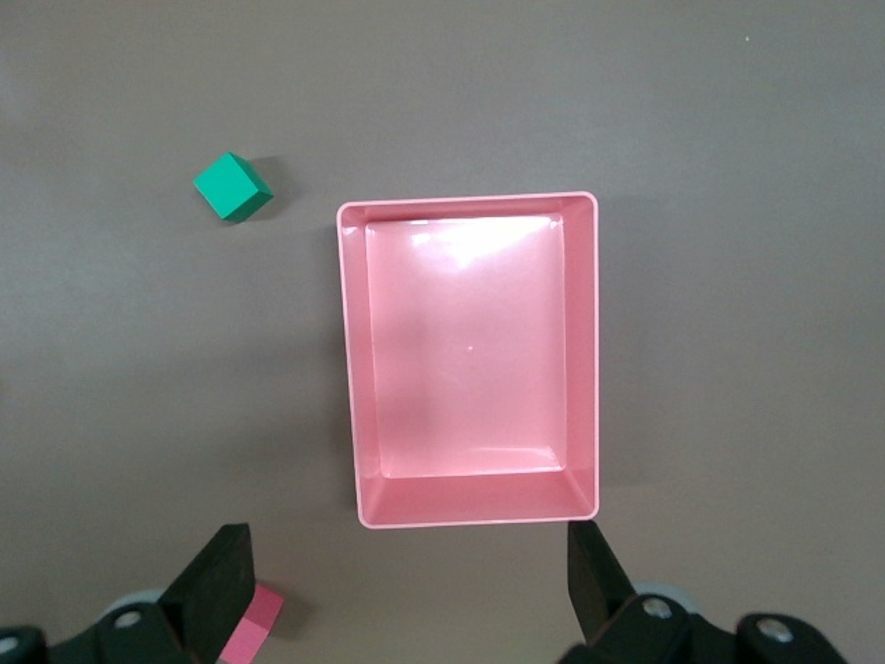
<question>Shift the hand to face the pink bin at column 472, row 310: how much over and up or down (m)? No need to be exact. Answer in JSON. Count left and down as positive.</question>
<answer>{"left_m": -0.04, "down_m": -0.04}</answer>
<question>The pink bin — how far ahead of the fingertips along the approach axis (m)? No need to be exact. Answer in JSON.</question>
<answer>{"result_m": 0.44}</answer>
